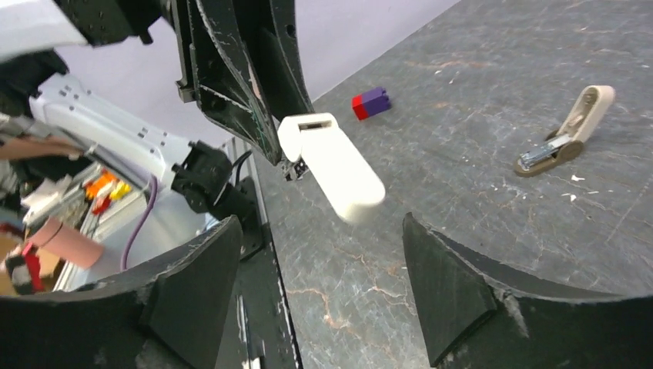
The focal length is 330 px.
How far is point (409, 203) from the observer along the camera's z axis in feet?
1.40

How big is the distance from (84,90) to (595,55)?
68.0 centimetres

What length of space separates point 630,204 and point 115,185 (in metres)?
1.13

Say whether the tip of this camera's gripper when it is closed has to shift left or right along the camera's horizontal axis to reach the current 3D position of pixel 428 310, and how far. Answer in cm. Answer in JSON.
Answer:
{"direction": "right", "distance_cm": 3.7}

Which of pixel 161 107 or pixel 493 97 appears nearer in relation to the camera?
pixel 493 97

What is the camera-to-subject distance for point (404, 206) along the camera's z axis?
42.9 centimetres

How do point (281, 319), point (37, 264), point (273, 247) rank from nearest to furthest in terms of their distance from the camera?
1. point (281, 319)
2. point (273, 247)
3. point (37, 264)

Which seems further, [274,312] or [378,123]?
[378,123]

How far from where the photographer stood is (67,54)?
2.071 feet

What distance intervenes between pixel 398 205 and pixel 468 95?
0.21m

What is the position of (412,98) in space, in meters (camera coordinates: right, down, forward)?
(0.149, -0.148, 0.567)

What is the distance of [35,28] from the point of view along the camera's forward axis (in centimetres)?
31.9

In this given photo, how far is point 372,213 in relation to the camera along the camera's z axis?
155 millimetres

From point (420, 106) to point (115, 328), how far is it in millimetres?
545

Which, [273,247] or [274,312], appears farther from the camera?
[273,247]

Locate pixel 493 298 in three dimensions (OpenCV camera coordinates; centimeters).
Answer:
(3.6, 2.4, 7.1)

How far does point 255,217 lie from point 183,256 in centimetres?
47.2

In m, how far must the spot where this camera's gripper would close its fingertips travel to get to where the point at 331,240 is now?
0.31

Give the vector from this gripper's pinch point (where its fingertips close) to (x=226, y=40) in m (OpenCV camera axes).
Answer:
(-0.056, -0.102, 0.045)

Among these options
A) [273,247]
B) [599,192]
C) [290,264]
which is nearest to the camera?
[599,192]

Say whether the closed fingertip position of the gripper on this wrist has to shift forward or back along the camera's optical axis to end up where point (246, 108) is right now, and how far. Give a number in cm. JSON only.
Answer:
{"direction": "forward", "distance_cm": 6.9}

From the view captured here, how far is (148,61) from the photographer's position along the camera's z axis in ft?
2.23

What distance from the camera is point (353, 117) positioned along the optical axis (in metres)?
0.62

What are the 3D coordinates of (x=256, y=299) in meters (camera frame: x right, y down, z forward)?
(-0.092, 0.154, 0.450)

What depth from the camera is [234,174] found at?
2.242 feet

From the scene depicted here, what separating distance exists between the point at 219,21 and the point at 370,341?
1.026 feet

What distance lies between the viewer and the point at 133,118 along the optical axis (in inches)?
18.47
